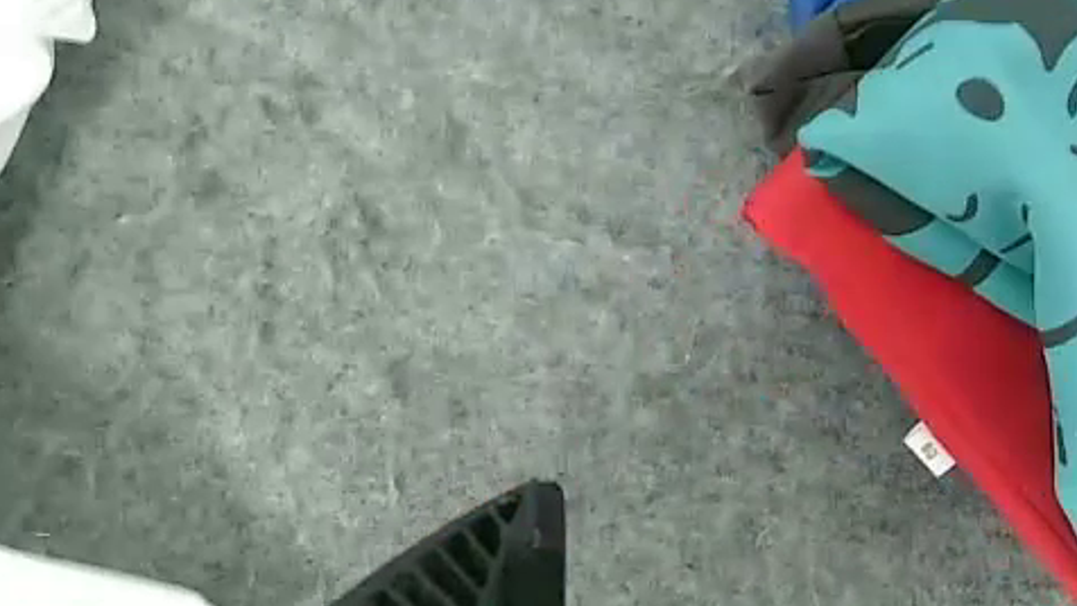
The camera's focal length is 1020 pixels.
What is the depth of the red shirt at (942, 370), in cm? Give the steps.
True size ≈ 3.0 cm
Edge pixels: (907, 400), (1007, 315)
Size in the image = sqrt((1007 - 907)^2 + (400 - 315)^2) = 131 px
Depth = focal length * true size / size in the image = 1020 * 3.0 / 131 = 23.4 cm
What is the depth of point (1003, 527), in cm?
30.0
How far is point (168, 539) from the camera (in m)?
0.278
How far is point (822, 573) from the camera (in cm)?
29.5
